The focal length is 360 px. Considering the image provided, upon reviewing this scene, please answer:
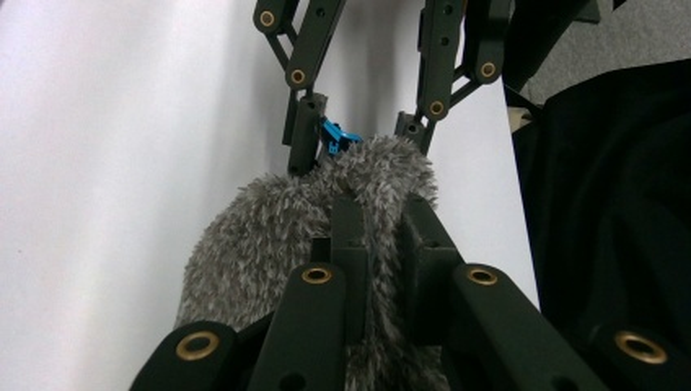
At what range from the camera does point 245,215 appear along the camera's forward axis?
100mm

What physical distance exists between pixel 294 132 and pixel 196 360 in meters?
0.104

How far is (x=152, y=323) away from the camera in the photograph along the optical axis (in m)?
0.159

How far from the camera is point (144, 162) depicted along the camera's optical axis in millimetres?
180

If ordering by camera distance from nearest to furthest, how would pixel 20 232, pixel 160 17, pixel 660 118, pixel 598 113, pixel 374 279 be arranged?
pixel 374 279 < pixel 20 232 < pixel 160 17 < pixel 660 118 < pixel 598 113

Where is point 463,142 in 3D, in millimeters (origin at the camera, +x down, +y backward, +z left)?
(-31, -207, -69)

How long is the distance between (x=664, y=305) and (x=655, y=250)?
0.034 metres

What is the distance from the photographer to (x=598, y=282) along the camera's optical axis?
0.231 meters

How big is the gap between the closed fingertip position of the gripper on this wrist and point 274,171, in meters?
0.089

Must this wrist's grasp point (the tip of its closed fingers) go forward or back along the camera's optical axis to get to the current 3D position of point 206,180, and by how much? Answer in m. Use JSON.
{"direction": "forward", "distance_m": 0.068}

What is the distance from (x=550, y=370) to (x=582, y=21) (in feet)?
4.880

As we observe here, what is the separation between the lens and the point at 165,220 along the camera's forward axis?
17.3 centimetres

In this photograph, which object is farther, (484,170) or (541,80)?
(541,80)

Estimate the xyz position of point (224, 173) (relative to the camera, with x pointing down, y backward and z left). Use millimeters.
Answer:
(-12, -184, 63)

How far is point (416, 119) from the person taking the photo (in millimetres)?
143

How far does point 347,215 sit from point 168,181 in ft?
0.427

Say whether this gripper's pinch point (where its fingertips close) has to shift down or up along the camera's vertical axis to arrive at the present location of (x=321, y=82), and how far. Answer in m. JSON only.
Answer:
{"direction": "up", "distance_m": 0.074}

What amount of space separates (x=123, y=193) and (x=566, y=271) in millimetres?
278

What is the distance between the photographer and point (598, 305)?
22.7 centimetres

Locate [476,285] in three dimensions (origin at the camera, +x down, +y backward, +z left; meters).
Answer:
(0.017, -0.066, -0.025)

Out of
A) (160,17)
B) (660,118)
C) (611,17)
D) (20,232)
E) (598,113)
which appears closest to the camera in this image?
(20,232)

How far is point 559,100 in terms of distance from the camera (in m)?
0.351

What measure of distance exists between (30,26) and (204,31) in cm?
9.2

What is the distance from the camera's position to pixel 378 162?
0.096 m

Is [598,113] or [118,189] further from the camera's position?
[598,113]

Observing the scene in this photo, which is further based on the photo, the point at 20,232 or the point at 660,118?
the point at 660,118

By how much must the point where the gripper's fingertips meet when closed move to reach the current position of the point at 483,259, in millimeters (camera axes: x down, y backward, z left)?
(27, -74, -63)
